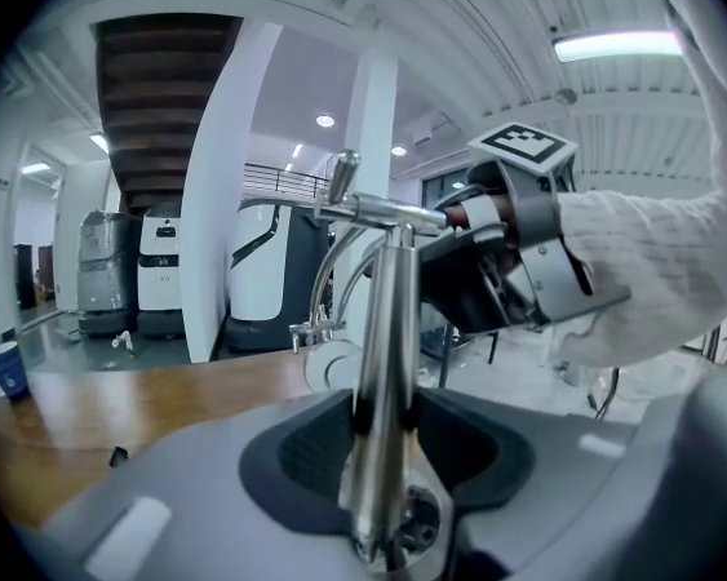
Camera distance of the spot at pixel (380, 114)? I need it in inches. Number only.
35.2
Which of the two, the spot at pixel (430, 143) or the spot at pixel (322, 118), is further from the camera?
spot at pixel (430, 143)
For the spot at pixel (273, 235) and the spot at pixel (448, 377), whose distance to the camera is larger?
spot at pixel (448, 377)
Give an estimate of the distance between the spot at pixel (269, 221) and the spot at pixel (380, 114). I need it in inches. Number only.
35.8
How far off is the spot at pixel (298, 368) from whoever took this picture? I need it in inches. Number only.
14.5
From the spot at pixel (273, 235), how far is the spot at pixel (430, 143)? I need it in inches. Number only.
228.0
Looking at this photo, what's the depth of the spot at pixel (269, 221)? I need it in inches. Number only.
43.9
